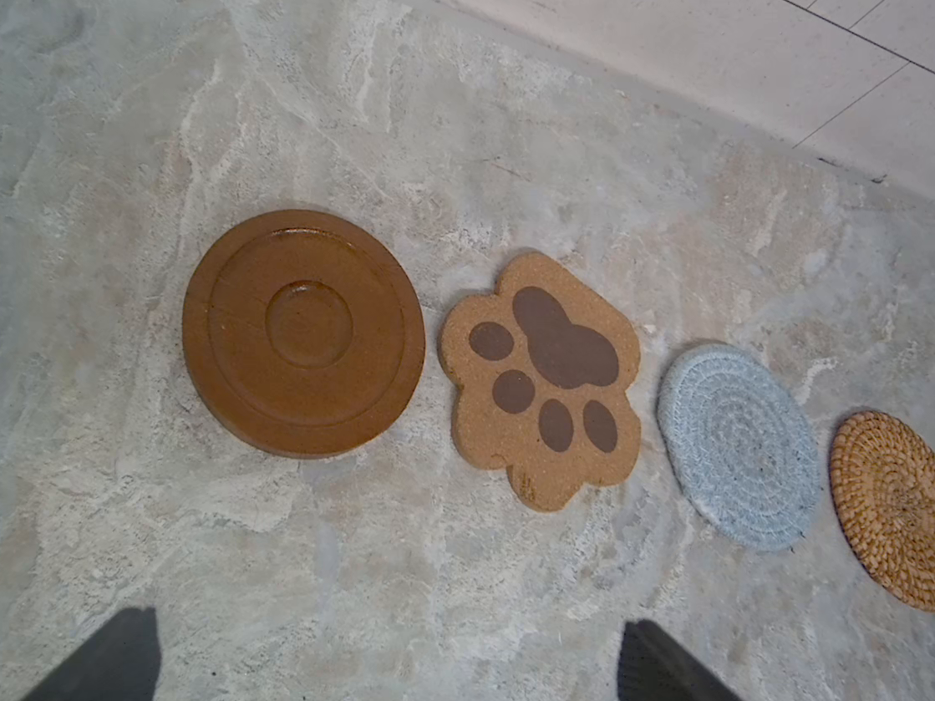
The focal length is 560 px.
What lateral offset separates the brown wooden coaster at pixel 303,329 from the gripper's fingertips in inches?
1.7 inches left

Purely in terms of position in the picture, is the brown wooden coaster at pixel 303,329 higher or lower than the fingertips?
higher

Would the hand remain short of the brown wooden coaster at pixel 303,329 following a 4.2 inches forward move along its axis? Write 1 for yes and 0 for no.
1

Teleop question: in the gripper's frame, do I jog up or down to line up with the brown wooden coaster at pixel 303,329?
down

